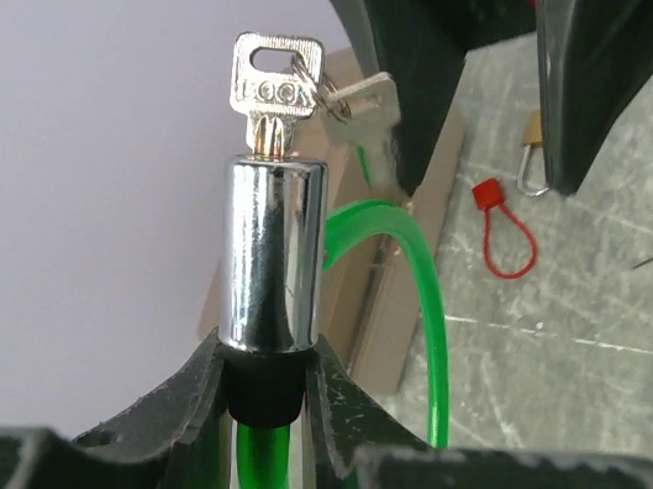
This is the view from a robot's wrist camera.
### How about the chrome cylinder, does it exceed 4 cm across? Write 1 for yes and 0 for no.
0

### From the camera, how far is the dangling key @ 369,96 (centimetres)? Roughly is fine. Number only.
12

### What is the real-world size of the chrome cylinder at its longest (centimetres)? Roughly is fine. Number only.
4

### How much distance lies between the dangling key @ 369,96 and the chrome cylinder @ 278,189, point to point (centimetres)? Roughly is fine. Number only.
4

